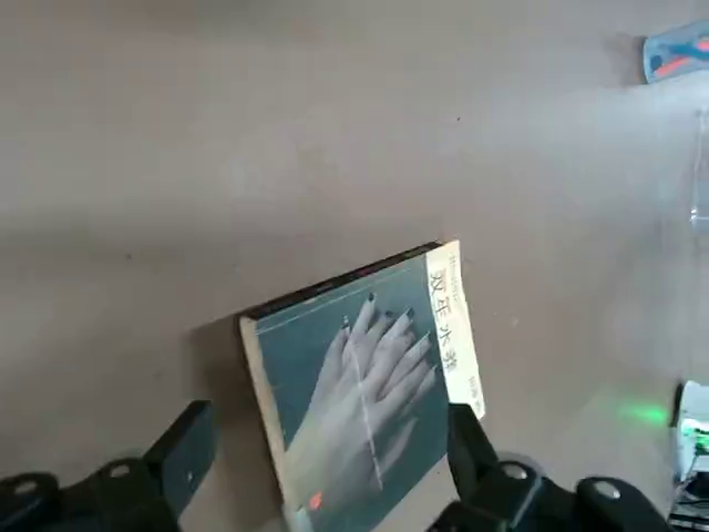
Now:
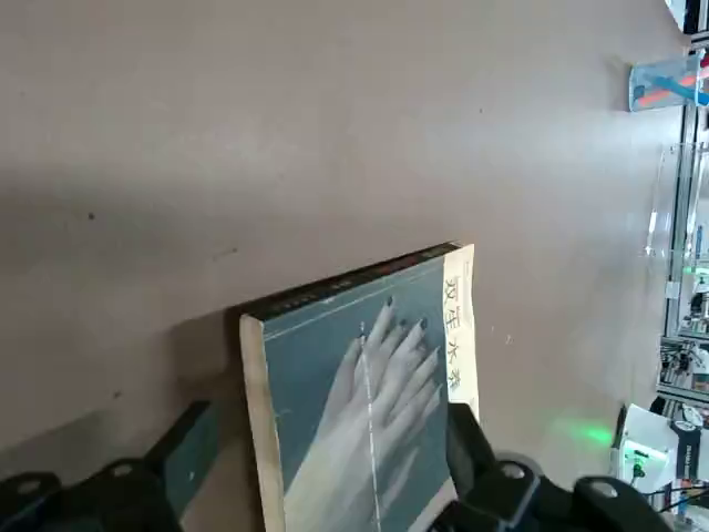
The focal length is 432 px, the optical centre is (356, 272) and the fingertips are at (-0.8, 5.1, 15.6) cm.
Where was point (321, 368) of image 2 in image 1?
[311, 353]
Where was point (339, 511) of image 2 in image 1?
[339, 466]
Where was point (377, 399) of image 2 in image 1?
[367, 378]
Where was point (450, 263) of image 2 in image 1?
[433, 259]
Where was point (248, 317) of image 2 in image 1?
[245, 317]
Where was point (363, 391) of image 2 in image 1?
[353, 371]
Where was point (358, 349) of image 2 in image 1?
[344, 337]
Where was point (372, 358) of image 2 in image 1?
[359, 344]
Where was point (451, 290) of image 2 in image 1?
[438, 283]
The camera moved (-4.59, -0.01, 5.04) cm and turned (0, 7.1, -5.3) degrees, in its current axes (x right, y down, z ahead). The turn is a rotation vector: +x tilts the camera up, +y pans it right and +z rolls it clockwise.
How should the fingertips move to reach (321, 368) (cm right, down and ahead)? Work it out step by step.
Match in image 1: (311, 353)
Lens distortion: small
With the camera's turn undone = (311, 353) rotated by (0, -7.1, 5.3) degrees = (248, 348)
Disparity in x = 248 − 321 = -73 px
Pixels from centre = 248 − 356 = -108 px
Depth = (focal length × move right − pixels from centre × move ahead) ÷ disparity = (432 × (-4.59) − (-108) × 5.04) ÷ (-73) = (-1982.88 − (-544.32)) ÷ (-73) = -1438.56 ÷ (-73) = 19.7 cm
Right of the camera = (x − centre x) × depth ÷ focal length = (321 − 356) × 19.7 ÷ 432 = -1.6 cm
Down from the camera = (y − centre y) × depth ÷ focal length = (368 − 272) × 19.7 ÷ 432 = 4.4 cm
Offset = (right, down, depth) − fingertips = (-1.6, 4.4, 19.7) − (-0.8, 5.1, 15.6) = (-0.8, -0.7, 4.1) cm
Between the fingers? no
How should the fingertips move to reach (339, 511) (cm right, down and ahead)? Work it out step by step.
Match in image 1: (339, 466)
Lens distortion: small
With the camera's turn undone = (339, 466) rotated by (0, -7.1, 5.3) degrees = (267, 464)
Disparity in x = 267 − 339 = -72 px
Pixels from centre = 267 − 356 = -89 px
Depth = (focal length × move right − pixels from centre × move ahead) ÷ disparity = (432 × (-4.59) − (-89) × 5.04) ÷ (-72) = (-1982.88 − (-448.56)) ÷ (-72) = -1534.32 ÷ (-72) = 21.3 cm
Right of the camera ≈ -0.8 cm
Down from the camera ≈ 12.0 cm
Offset = (right, down, depth) − fingertips = (-0.8, 12.0, 21.3) − (-0.8, 5.1, 15.6) = (0.0, 6.9, 5.7) cm
Between the fingers? no
